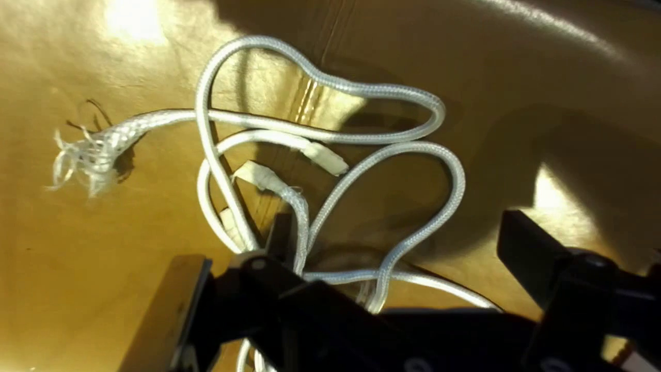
- Which is farther away in this picture, point x=387, y=33 or point x=159, y=238?
= point x=159, y=238
- From the camera, how far is point x=156, y=120 in m? Digits only.
= 0.213
- what is distance between point x=126, y=197 and point x=516, y=193
Use m. Digits only.
= 0.229
- Estimate the camera's range to point x=228, y=257. Use m. Digits only.
= 0.235
- Is point x=126, y=197 nearer than 0.46 m to the camera or not?
= Yes
- What's the distance from my viewpoint to point x=516, y=193 in m? Digits only.
= 0.218
